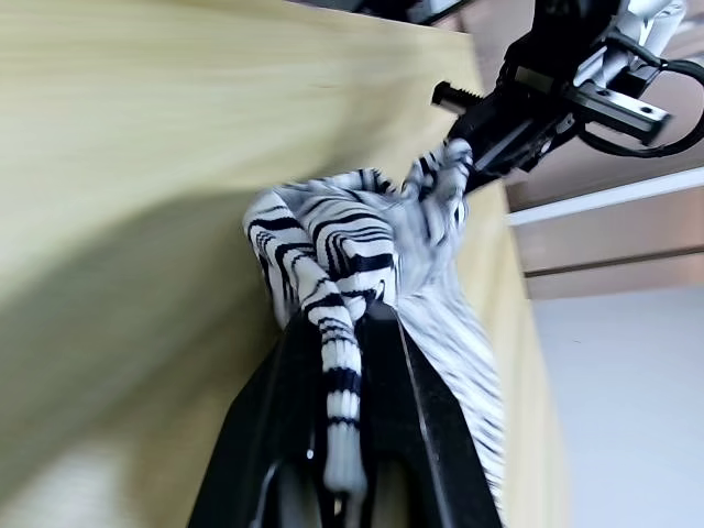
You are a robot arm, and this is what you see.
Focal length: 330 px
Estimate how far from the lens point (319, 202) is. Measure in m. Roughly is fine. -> Roughly 0.11m.
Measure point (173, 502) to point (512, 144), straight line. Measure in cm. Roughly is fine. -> It comes to 20cm.
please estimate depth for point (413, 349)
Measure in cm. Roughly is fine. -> Its depth is about 7cm.
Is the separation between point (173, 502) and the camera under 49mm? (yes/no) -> No
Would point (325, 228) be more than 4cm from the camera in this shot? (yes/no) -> Yes
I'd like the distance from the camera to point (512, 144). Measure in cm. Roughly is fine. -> Depth: 17cm.
